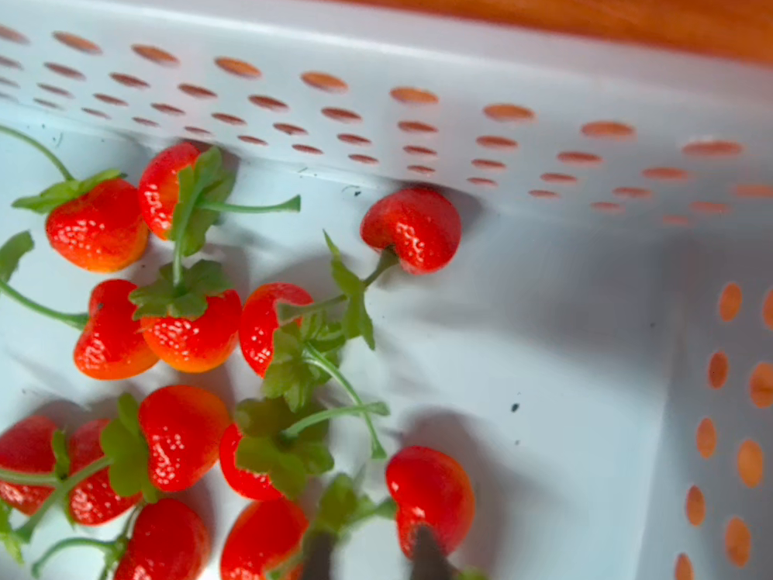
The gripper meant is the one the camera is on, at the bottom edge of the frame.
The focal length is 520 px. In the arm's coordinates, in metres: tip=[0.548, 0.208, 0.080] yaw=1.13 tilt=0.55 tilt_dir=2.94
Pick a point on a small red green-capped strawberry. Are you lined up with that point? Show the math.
Small red green-capped strawberry: at (263, 541)
Where the gripper would land: (403, 480)
Gap right in the picture: about -0.038 m
Gap up in the picture: about -0.017 m
Picture right, in the arm's axes = (cos(yaw), sin(yaw)) = (cos(1.13), sin(1.13)) = (0.427, 0.904)
Picture up, in the arm's axes = (-sin(yaw), cos(yaw)) = (-0.904, 0.427)
Move = gap right * picture right + gap up * picture up = -0.038 * (0.427, 0.904) + (-0.017) * (-0.904, 0.427) = (-0.001, -0.042) m
New position = tip + move = (0.548, 0.208) + (-0.001, -0.042) = (0.547, 0.166) m
Length of the move = sqrt((-0.001)^2 + (-0.042)^2) = 0.042 m
Lined up (within 0.02 m)? 0.042 >= 0.02, so no
